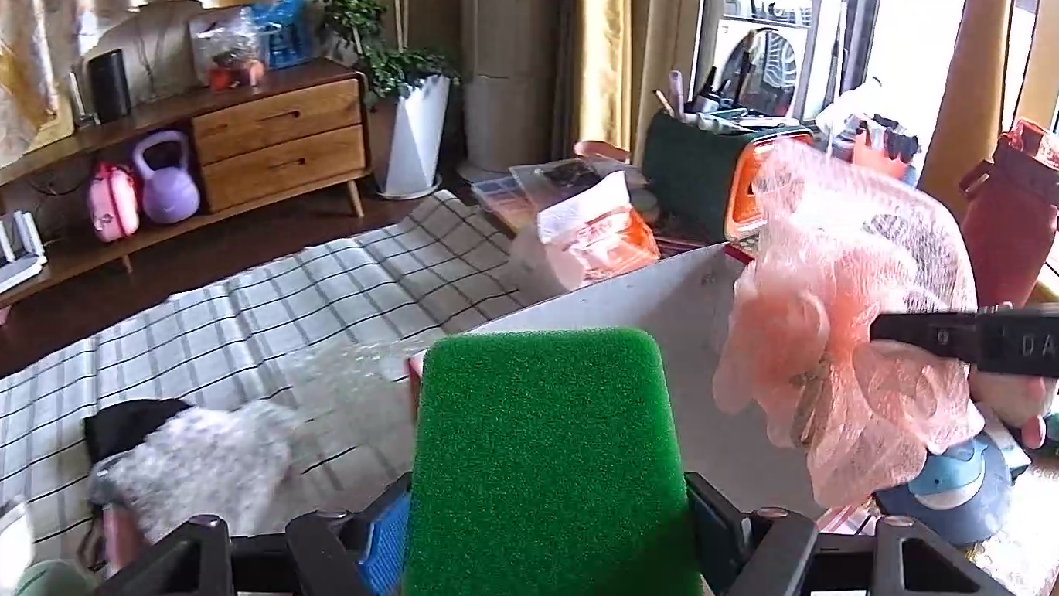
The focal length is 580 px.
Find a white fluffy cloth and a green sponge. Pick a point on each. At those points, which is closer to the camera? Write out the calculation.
White fluffy cloth: at (202, 457), depth ≈ 28.6 cm
Green sponge: at (546, 488), depth ≈ 12.9 cm
Compare the depths: 12.9 < 28.6
Answer: green sponge
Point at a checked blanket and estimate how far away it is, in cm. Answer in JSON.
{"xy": [249, 310], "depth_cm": 54.3}
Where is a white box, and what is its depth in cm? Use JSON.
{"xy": [635, 310], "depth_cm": 43.6}
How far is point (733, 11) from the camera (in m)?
1.752
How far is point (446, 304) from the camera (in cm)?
55.6
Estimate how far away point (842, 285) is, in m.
0.176
